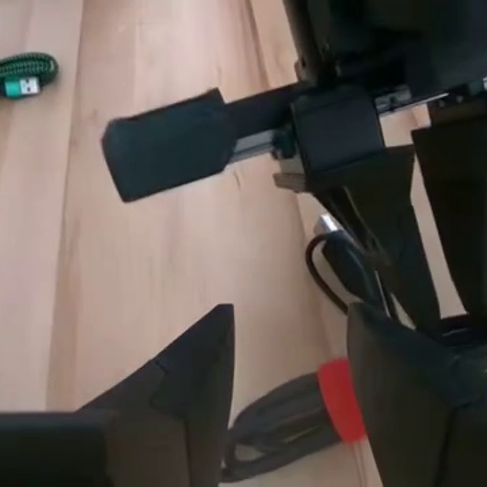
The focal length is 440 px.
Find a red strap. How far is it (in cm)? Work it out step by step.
Pixel: (334, 371)
Endpoints: (331, 362), (350, 442)
Apparent size = √((350 − 331)² + (442 − 362)²) = 82 px
Real size ≈ 2.9 cm
Distance = focal length × real size ÷ apparent size = 440 × 2.9 ÷ 82 = 15.6 cm
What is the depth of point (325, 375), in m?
0.162
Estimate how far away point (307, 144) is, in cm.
11.9
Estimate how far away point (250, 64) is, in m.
0.303
